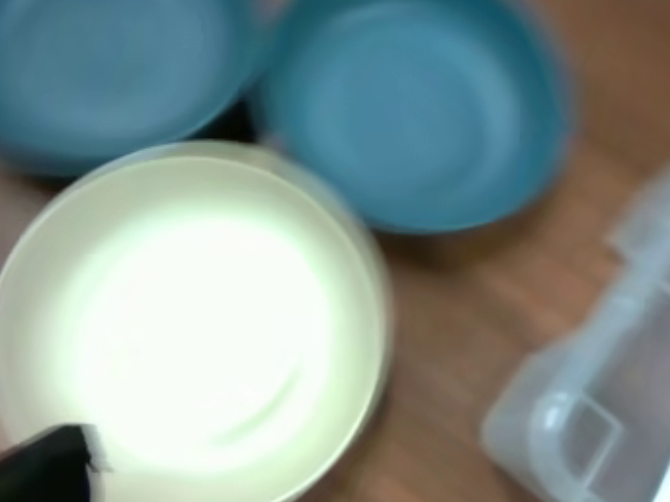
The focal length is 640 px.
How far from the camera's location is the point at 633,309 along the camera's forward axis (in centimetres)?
27.8

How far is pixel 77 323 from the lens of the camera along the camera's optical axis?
37.5 centimetres

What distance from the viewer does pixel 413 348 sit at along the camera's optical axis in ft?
1.301

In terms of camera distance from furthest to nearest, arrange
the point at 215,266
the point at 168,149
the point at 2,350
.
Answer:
1. the point at 215,266
2. the point at 168,149
3. the point at 2,350

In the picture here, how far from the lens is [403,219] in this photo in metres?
0.403

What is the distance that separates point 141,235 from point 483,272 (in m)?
0.216

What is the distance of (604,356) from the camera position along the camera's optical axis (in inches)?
10.69

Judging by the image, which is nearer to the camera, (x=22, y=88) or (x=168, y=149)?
(x=168, y=149)

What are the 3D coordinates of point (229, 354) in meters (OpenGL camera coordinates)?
(-0.061, -0.061, -0.384)

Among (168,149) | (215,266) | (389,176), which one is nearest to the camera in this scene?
(168,149)

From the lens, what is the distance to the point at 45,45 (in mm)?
423

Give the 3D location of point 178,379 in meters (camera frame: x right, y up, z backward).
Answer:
(-0.089, -0.074, -0.377)

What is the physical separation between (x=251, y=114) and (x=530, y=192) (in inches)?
7.43

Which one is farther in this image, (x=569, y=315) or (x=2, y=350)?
(x=569, y=315)

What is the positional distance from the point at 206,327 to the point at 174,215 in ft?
0.231

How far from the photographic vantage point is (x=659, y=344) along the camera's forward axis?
0.413 m

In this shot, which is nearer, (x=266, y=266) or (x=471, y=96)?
(x=266, y=266)

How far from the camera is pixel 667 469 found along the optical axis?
391mm

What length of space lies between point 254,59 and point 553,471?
28.8 centimetres

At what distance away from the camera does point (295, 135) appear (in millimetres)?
414

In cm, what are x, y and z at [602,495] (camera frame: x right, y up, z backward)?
(16.7, -15.2, -38.3)

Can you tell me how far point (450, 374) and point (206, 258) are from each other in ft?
0.547

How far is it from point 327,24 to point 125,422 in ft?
0.921
